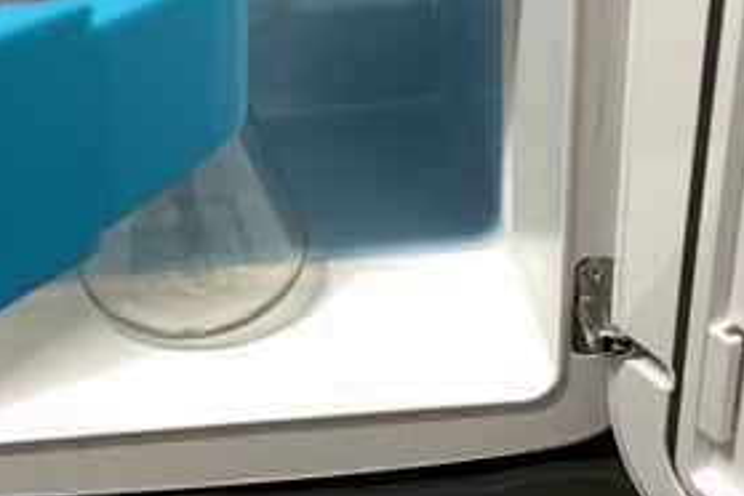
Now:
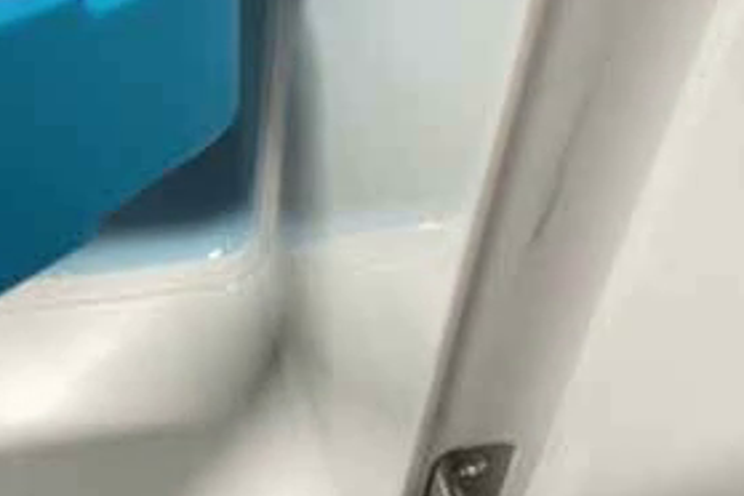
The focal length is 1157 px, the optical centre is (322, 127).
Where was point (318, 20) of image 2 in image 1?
[519, 88]
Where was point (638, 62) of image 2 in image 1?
[615, 49]
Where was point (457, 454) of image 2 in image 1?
[585, 263]
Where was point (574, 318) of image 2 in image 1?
[617, 169]
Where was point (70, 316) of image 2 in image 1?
[402, 274]
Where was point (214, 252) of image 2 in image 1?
[479, 248]
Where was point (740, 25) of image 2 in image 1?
[637, 24]
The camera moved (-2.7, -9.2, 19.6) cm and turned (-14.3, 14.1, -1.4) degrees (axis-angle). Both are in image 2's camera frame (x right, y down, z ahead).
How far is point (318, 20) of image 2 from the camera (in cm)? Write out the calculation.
Match in image 1: (519, 88)
Lens distortion: small
Without the rotation = (519, 88) rotated by (14.3, -14.1, 1.4) degrees = (237, -208)
Disparity in y = -208 − 20 = -228 px
Pixels from centre = -208 − 127 = -335 px
Depth = (focal length × move down − pixels from centre × move ahead) / disparity = (1157 × (-9.2) − (-335) × 19.6) / (-228) = (-10644.4 − (-6566)) / (-228) = -4078.4 / (-228) = 17.9 cm
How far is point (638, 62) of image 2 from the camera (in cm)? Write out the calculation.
Match in image 1: (615, 49)
Lens distortion: small
Without the rotation = (615, 49) rotated by (14.3, -14.1, 1.4) degrees = (335, -242)
Disparity in y = -242 − 62 = -304 px
Pixels from centre = -242 − 127 = -369 px
Depth = (focal length × move down − pixels from centre × move ahead) / disparity = (1157 × (-9.2) − (-369) × 19.6) / (-304) = (-10644.4 − (-7232.4)) / (-304) = -3412 / (-304) = 11.2 cm
